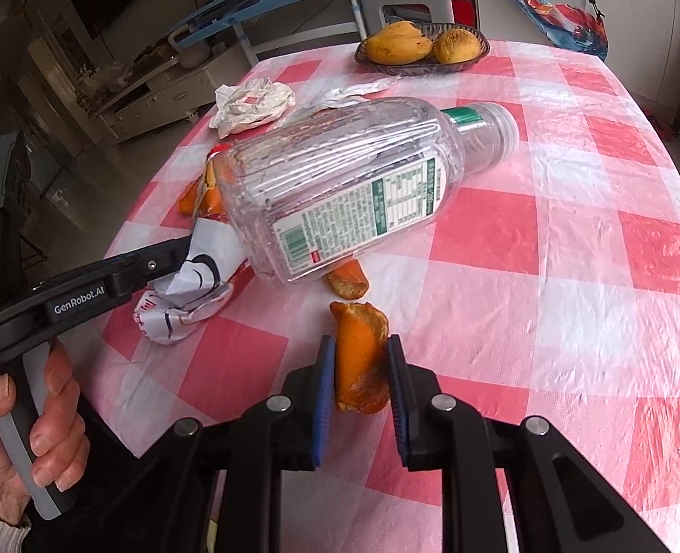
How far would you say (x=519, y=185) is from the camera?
0.151m

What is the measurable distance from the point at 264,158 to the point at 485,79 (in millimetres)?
242

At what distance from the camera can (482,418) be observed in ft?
0.217

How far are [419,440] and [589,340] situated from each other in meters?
0.097

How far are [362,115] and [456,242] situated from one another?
7.8 cm

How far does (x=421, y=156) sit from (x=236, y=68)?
1591 mm

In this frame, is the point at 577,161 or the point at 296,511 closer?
the point at 296,511

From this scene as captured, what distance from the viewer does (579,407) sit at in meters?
0.088

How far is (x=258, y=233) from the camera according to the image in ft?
0.331

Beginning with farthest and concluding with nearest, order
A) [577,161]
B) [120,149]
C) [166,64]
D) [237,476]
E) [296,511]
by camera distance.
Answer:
[120,149]
[166,64]
[577,161]
[296,511]
[237,476]

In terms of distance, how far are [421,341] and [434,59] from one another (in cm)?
27.7

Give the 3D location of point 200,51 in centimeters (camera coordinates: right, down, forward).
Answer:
(-70.4, -108.2, 107.1)

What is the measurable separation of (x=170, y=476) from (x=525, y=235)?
17.2cm

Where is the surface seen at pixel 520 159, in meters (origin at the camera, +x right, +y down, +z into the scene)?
(0.115, -0.075, 0.160)

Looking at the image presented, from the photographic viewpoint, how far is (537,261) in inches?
4.99

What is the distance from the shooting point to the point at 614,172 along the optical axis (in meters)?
0.132

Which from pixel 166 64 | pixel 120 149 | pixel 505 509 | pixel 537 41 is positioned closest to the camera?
pixel 505 509

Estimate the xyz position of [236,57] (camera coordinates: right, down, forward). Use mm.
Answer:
(-540, -1080, 1174)

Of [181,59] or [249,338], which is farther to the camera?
[181,59]

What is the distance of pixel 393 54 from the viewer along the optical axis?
240 mm

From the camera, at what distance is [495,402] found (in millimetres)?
104

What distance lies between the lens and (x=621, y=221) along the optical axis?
117 mm
